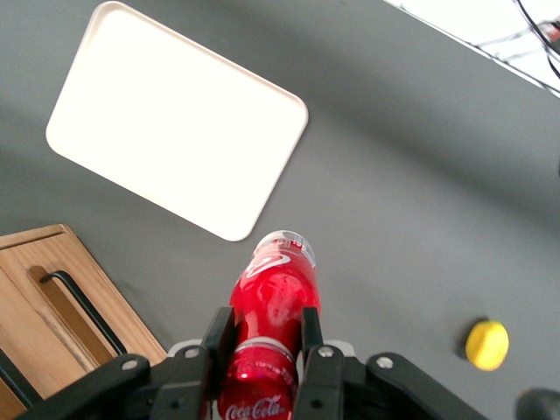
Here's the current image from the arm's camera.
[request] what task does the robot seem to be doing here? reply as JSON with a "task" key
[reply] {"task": "picking up or moving a red Coca-Cola container"}
[request] So how far away from us is the spot at (317, 179) in this picture? Round it. Tell me briefly.
[reply] It's 0.58 m away.
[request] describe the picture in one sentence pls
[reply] A black gripper is at a red Coca-Cola container on a grey surface, with a white tray, a small yellow object and a wooden piece with black handles around it.
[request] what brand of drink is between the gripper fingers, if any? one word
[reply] Coca-Cola
[request] Measure the spot at (106, 377) to the spot at (317, 179), straight line. Round it. Tell me briefly.
[reply] It's about 0.50 m.
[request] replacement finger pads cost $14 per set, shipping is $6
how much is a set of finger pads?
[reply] A set of finger pads costs $14.
[request] Please verify whether the lens is less than 0.3 m from the spot located at (273, 307). True or false?
[reply] True.
[request] distance between the spot located at (273, 307) and the spot at (198, 24)? Round it. Tell me briefly.
[reply] About 0.54 m apart.
